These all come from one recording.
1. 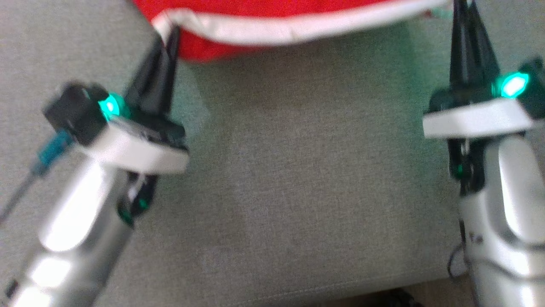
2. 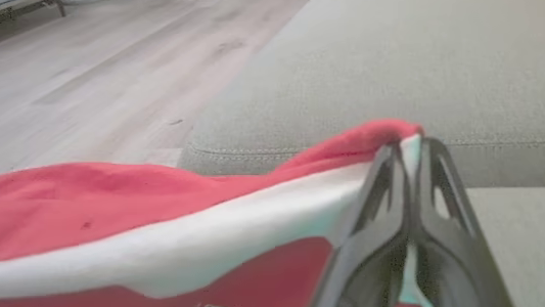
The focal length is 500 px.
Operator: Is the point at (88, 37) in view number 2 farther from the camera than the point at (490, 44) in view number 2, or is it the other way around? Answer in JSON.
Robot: {"result": "point at (88, 37) in view number 2"}
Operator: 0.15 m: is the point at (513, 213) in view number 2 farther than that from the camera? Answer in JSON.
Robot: {"result": true}
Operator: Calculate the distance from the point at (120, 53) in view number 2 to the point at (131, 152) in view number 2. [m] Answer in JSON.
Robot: {"result_m": 0.97}
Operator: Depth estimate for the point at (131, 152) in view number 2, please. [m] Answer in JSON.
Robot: {"result_m": 1.36}
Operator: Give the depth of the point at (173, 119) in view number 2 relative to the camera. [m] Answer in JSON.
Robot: {"result_m": 1.50}
